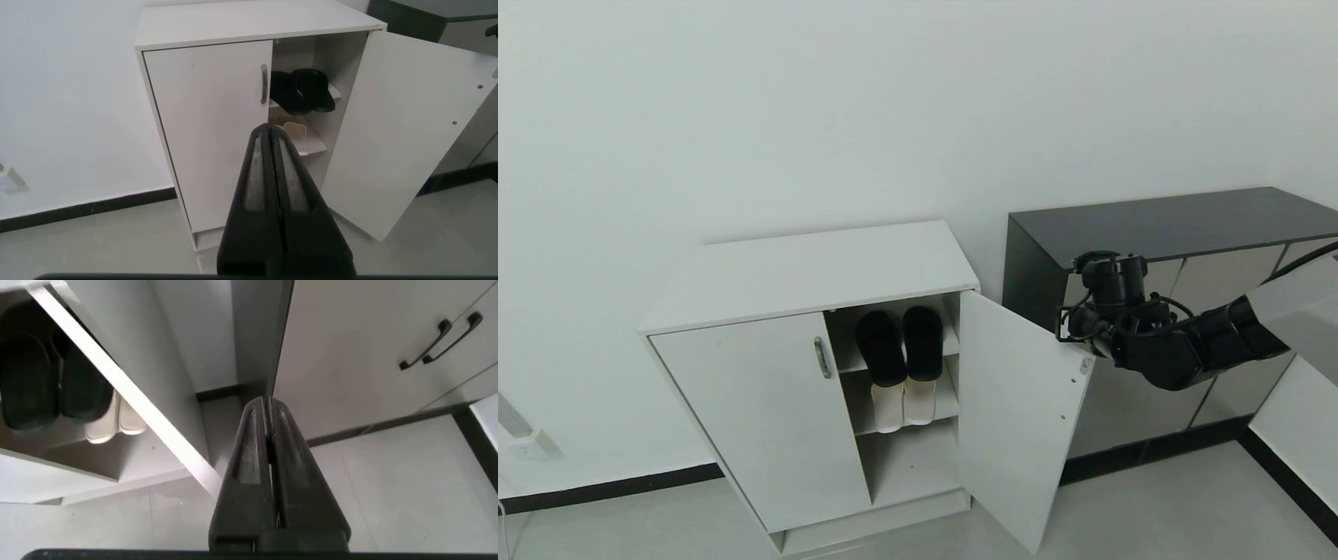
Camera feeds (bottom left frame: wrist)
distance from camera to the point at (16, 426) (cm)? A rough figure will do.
37 cm
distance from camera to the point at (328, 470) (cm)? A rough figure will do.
104 cm
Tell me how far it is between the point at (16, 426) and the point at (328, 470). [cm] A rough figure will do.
96 cm
